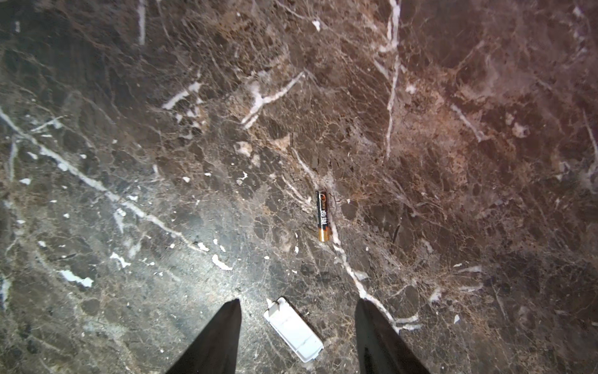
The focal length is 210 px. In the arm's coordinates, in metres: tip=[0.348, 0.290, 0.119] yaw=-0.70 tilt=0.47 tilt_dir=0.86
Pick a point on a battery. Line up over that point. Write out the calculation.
Battery: at (320, 195)
Going straight down, the gripper lands at: (293, 250)
Error right in the picture ~ 0.026 m
Error up in the picture ~ 0.048 m
Picture right, in the arm's axes = (cos(yaw), sin(yaw)) = (cos(-0.70), sin(-0.70)) = (0.765, -0.644)
Picture up, in the arm's axes = (-sin(yaw), cos(yaw)) = (0.644, 0.765)
Move = error right * picture right + error up * picture up = 0.026 * (0.765, -0.644) + 0.048 * (0.644, 0.765) = (0.051, 0.020) m
Target = tip + move = (0.348, 0.290) + (0.051, 0.020) = (0.399, 0.310) m
Distance to move = sqrt(0.051**2 + 0.020**2) = 0.055 m
Lined up before moving (within 0.02 m)? 0.055 >= 0.02, so no
